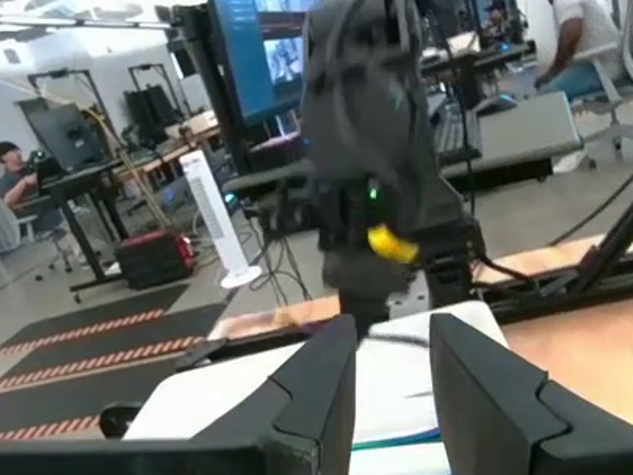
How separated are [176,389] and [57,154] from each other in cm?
371.9

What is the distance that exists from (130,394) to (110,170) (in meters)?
2.195

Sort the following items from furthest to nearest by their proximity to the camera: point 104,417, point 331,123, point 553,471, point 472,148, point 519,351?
point 472,148
point 104,417
point 519,351
point 331,123
point 553,471

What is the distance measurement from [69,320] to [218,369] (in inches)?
141.55

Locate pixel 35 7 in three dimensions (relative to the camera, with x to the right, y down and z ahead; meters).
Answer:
(-2.565, -2.111, 4.876)

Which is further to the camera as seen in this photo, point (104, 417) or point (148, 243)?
point (148, 243)

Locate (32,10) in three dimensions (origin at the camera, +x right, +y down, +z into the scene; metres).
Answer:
(-2.587, -2.077, 4.865)

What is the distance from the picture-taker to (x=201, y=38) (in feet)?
3.772

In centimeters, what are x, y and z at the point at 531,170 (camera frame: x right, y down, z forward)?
(42.2, -13.2, 96.4)

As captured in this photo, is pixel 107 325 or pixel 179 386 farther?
pixel 107 325

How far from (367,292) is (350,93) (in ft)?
0.418

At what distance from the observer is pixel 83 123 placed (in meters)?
4.027

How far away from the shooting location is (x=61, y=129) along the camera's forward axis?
12.669ft

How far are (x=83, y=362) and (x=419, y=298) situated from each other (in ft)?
9.363

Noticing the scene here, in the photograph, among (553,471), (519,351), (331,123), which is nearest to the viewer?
(553,471)

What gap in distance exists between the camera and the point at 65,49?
5244 millimetres

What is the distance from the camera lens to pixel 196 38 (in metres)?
1.149

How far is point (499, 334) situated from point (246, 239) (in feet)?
10.971

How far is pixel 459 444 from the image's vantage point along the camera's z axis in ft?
0.283

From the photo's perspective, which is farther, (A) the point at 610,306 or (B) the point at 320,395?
(A) the point at 610,306

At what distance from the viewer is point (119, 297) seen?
153.02 inches

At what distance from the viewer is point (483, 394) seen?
7.4 cm

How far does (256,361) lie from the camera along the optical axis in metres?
0.576
